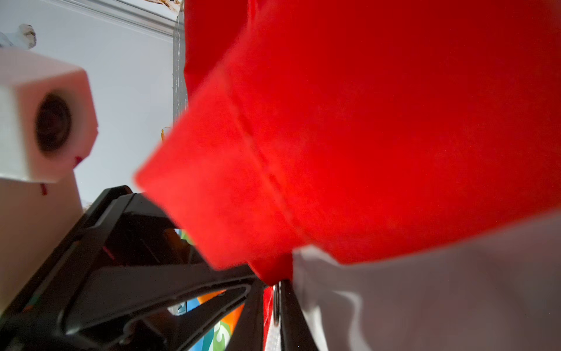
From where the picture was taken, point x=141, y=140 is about 22.8 inches away.
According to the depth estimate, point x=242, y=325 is 2.5 inches from the camera.
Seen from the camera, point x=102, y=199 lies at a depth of 4.0 inches.
